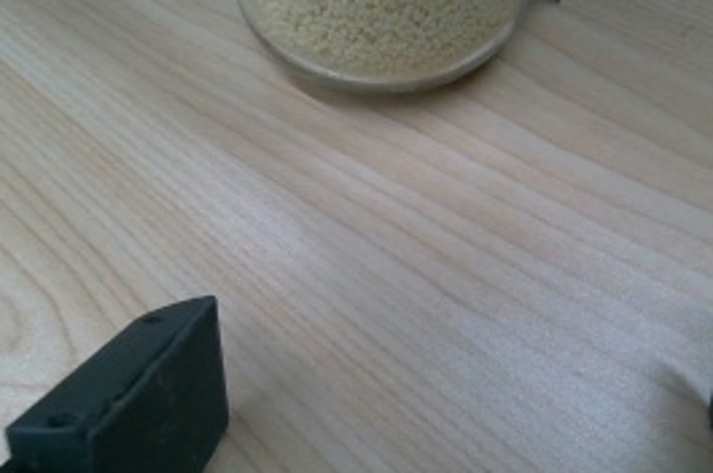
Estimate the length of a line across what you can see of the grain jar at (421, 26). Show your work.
Actual size ≈ 5.5 cm
Endpoints: (248, 26), (515, 26)
Apparent size = 515 - 248 = 267 px
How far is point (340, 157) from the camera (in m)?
0.12
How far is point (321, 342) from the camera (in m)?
0.10
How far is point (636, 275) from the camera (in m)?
0.11
